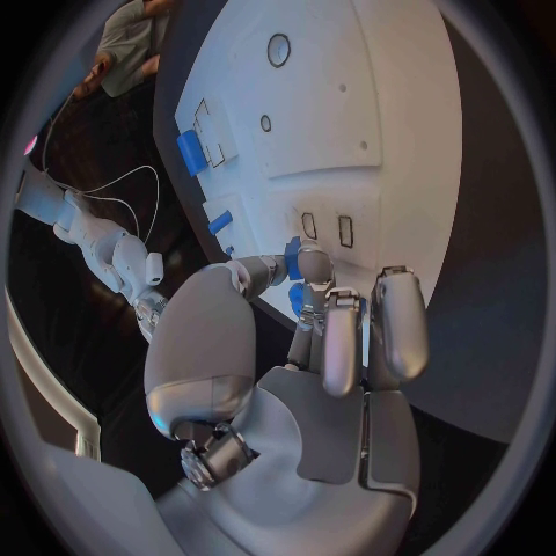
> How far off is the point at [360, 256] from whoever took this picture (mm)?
roughly 121 millimeters
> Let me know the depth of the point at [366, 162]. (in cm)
roughly 8.0 centimeters
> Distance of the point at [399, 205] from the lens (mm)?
roughly 83 millimeters
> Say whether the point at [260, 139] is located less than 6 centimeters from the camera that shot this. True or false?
false
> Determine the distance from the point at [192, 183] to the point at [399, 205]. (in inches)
roughly 15.4 inches
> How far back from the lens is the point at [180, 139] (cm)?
roughly 17.9 centimeters
